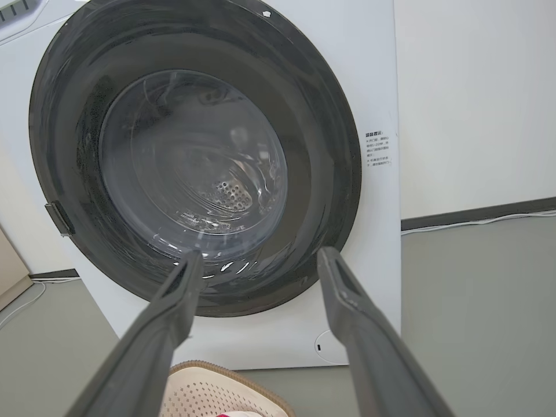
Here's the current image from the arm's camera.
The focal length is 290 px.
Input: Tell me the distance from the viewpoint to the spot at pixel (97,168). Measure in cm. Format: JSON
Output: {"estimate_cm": 34.5}
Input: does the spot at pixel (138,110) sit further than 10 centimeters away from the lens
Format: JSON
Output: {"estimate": true}
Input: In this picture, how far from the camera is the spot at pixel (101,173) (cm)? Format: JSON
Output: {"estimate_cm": 35.1}
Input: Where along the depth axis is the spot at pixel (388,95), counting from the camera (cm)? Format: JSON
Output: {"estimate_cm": 31.1}
